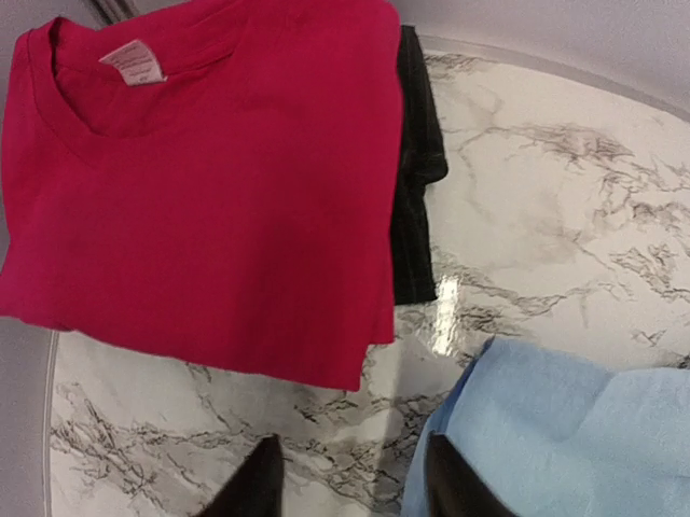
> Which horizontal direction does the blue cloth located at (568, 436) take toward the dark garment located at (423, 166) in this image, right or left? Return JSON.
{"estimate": "left"}
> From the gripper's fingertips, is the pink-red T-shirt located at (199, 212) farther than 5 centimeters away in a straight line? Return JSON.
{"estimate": true}
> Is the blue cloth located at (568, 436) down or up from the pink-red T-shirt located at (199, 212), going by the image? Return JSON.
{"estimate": "down"}
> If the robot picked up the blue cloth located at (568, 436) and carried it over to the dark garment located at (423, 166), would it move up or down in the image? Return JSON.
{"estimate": "up"}
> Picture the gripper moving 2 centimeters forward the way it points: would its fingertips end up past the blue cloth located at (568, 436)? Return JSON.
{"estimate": false}
